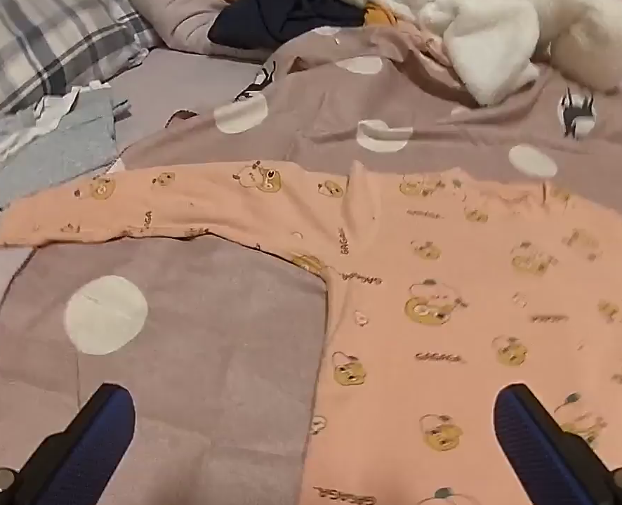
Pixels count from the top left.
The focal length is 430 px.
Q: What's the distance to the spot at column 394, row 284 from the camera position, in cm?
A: 31.3 cm
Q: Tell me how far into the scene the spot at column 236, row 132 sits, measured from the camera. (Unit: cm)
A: 47.9 cm
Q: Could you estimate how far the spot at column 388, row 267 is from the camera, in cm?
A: 32.6 cm
